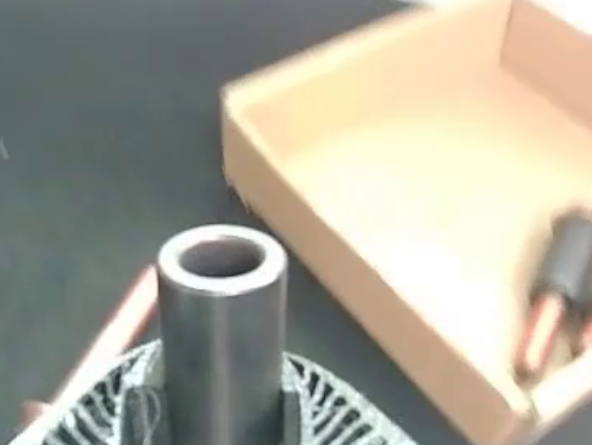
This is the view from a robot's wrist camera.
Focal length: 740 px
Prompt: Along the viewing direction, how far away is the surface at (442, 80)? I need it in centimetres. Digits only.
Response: 36.9

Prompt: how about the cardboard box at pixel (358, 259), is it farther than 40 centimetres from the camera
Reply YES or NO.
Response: NO

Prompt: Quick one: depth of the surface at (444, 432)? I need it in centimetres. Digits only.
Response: 25.2

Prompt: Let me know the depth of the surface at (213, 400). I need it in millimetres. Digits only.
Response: 115

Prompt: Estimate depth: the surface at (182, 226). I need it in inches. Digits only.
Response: 12.2

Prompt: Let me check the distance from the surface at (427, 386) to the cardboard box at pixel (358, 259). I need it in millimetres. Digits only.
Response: 49

